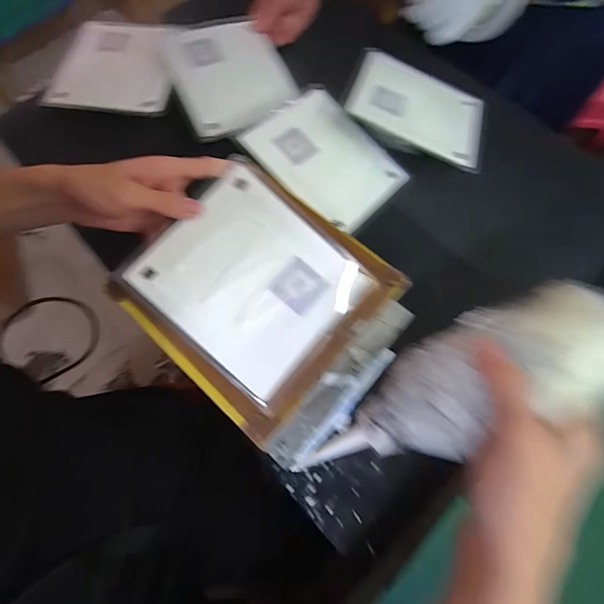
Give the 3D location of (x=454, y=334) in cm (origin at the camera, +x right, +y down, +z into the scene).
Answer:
(10.3, 2.1, 24.6)

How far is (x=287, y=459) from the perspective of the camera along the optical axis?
13.27 inches

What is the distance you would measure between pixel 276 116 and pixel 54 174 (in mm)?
247

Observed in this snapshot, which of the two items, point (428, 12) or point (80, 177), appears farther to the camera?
point (428, 12)

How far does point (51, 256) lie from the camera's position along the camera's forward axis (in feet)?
3.764

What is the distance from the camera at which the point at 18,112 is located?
0.494m

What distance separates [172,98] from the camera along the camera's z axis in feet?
1.424

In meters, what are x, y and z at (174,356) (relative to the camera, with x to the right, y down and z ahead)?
(-0.113, 0.047, 0.314)

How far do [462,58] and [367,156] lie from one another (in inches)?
11.05

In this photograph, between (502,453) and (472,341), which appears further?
(472,341)

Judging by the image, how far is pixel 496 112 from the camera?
48.1cm

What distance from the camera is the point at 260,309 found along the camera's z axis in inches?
12.21

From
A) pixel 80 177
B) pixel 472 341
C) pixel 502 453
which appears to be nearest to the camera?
pixel 502 453

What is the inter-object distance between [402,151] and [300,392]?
1.030 feet

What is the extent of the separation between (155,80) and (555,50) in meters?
0.581

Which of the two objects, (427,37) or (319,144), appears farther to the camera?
(427,37)

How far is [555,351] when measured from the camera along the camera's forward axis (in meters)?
0.214

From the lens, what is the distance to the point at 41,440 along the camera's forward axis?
0.392m

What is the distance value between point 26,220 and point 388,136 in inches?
15.31

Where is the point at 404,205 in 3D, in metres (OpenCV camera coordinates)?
(0.124, -0.119, 0.434)

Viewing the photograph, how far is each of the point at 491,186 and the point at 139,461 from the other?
550 millimetres

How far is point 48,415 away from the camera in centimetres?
40.4

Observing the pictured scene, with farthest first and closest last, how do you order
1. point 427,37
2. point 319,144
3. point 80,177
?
point 427,37 > point 319,144 > point 80,177
